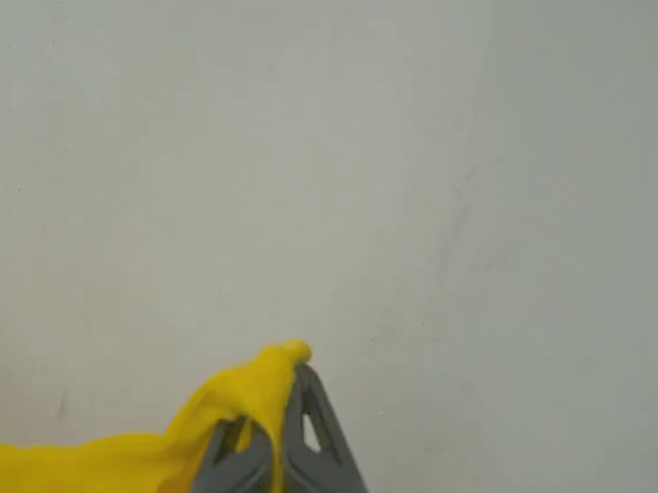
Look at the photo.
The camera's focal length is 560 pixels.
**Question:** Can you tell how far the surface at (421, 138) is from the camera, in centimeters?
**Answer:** Around 34.7 centimeters.

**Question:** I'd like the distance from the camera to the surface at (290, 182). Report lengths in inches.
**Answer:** Around 13.6 inches.

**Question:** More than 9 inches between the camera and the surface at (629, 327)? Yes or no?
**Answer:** Yes.

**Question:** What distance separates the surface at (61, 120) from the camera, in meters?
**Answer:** Around 0.323 meters.

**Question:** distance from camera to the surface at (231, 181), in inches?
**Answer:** Around 13.4 inches.

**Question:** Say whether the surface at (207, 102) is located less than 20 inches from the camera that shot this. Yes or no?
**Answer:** Yes.

